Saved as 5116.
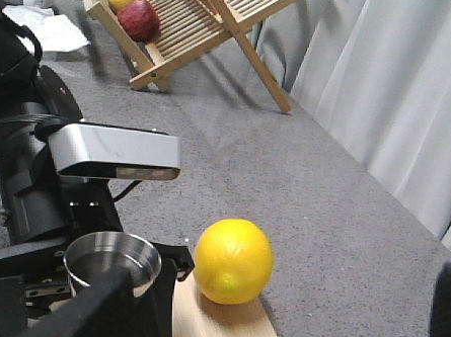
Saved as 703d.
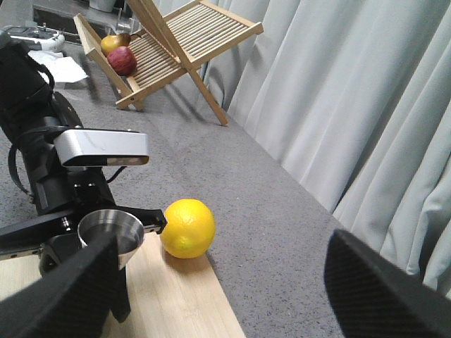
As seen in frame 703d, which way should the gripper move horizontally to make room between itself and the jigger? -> right
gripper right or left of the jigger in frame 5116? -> right
